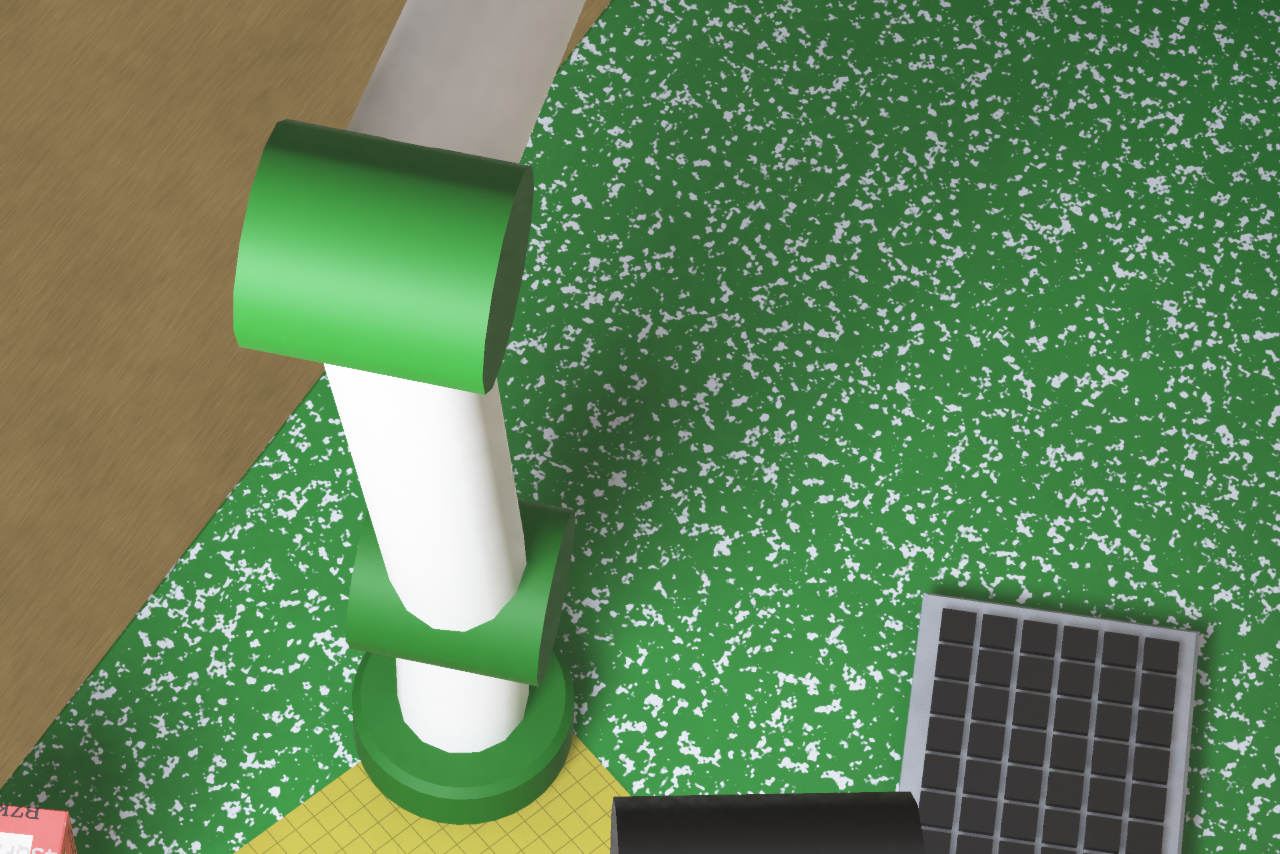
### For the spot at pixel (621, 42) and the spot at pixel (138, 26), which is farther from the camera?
The spot at pixel (138, 26) is the farther one.

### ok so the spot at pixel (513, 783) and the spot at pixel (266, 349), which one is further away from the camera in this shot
The spot at pixel (513, 783), it's more distant.

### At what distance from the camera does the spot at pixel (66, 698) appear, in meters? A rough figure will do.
It's roughly 2.5 m from the lens.

